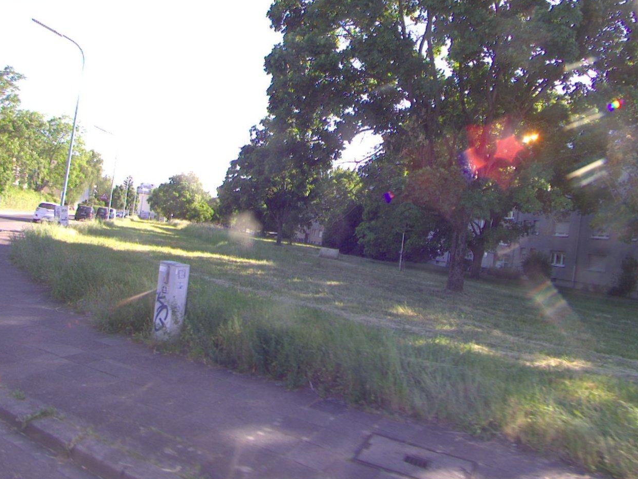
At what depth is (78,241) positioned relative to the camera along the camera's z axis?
59.0 feet

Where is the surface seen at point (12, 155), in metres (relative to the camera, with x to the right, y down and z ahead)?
(-30.94, -8.12, 49.70)

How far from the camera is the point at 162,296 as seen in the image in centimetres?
579

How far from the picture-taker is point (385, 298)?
12.6 m

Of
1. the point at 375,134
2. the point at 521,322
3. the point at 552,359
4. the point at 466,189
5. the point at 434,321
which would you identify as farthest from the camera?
the point at 375,134

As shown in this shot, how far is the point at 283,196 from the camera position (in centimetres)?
4213

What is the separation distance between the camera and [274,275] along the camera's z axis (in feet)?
50.1

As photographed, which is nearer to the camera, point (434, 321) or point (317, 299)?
point (434, 321)

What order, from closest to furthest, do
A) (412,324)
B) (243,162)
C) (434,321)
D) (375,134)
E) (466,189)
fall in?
(412,324) < (434,321) < (466,189) < (375,134) < (243,162)

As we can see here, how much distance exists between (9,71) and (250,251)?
39.2 meters

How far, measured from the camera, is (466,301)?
1587 cm

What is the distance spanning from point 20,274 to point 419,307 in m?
8.43

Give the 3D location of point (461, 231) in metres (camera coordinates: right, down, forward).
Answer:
(5.07, -0.27, 18.10)

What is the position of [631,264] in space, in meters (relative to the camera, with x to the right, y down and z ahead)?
(22.86, 1.75, 37.82)

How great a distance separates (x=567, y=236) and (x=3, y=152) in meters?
54.7

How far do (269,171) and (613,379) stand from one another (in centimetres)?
1157

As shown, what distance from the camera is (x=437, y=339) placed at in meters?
7.40

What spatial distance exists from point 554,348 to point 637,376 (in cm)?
132

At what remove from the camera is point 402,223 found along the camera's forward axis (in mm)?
13760

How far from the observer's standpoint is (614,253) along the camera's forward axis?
139 feet

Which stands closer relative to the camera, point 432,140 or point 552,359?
point 552,359

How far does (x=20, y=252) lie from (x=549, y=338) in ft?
38.4
